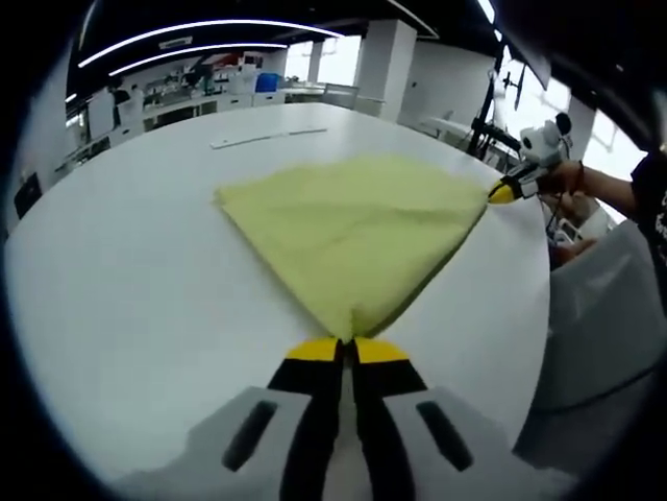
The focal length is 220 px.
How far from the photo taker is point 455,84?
3277mm

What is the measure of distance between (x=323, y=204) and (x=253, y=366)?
0.568ft

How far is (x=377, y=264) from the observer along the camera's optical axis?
174 mm

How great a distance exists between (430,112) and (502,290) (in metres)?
5.214

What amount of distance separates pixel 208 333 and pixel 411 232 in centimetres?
19.9

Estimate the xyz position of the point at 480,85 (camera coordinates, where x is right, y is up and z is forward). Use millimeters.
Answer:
(2840, 3330, 2930)

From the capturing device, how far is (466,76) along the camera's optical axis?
303.3 centimetres

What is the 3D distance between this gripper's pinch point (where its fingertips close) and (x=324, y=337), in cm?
1.2

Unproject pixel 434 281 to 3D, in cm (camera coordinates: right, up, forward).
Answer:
(7.9, -3.0, 17.8)

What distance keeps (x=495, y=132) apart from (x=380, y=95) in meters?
3.864

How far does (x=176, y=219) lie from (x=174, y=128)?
675 millimetres

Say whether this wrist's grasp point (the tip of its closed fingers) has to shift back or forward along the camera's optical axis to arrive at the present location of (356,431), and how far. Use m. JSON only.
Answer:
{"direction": "back", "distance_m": 0.037}

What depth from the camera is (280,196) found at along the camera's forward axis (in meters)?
0.235

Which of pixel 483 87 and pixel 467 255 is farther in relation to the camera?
pixel 483 87

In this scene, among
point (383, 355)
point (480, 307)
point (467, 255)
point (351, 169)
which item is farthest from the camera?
point (351, 169)

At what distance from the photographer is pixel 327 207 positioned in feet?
0.742

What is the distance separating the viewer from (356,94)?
231.5 cm

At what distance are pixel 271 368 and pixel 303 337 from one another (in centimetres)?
2.9

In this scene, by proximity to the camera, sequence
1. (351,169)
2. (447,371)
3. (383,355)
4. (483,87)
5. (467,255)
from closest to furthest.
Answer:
(383,355) < (447,371) < (467,255) < (351,169) < (483,87)

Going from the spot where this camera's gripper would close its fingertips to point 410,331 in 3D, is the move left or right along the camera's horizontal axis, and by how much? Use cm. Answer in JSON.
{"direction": "right", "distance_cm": 4.9}

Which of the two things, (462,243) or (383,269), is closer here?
(383,269)

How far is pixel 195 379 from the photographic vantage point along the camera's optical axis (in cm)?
9.0

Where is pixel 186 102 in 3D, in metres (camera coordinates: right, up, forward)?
(-1.748, 1.600, 1.574)

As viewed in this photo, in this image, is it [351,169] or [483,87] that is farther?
[483,87]

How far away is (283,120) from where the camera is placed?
1.927 feet

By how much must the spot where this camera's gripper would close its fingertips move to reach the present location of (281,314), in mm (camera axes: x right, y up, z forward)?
(-38, 6, 13)

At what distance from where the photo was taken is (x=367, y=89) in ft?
12.042
